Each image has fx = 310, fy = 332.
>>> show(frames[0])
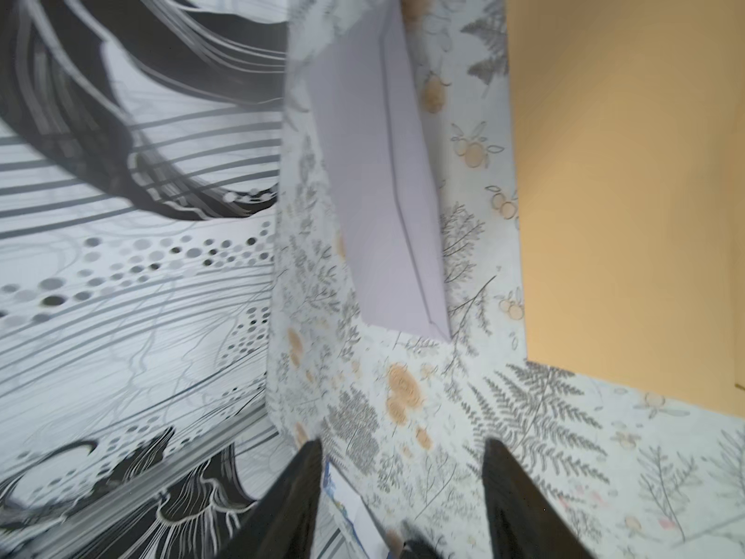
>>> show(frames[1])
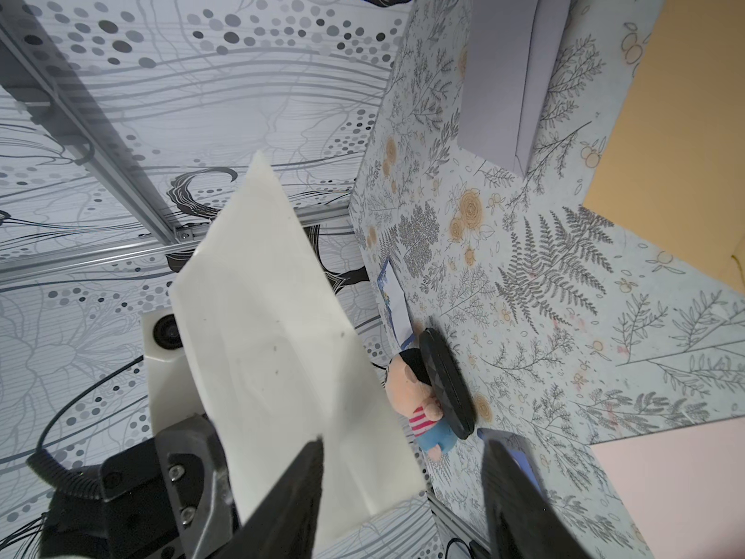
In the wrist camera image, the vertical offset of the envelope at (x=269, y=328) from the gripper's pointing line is 1.6 cm up.
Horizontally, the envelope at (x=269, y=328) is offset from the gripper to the left.
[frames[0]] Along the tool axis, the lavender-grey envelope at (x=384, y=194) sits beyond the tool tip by 18.6 cm.
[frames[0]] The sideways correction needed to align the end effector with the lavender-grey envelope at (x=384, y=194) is 1.6 cm to the left.
